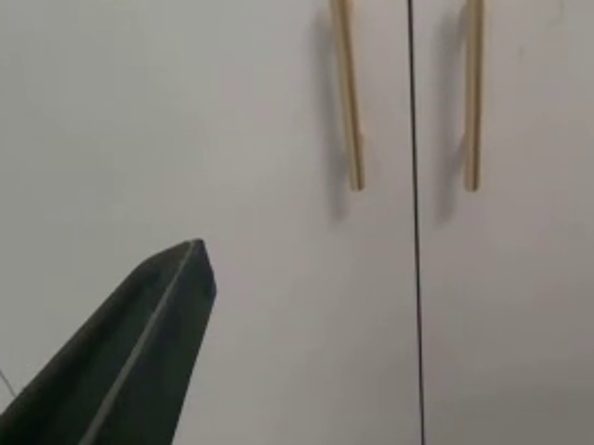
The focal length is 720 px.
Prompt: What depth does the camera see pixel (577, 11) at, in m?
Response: 0.406 m

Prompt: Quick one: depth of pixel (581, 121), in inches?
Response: 17.6 in

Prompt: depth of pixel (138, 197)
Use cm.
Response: 52.9 cm

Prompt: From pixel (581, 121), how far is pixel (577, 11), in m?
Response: 0.073 m

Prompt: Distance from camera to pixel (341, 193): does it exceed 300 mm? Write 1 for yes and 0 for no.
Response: 1

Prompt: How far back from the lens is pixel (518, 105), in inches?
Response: 17.6 in

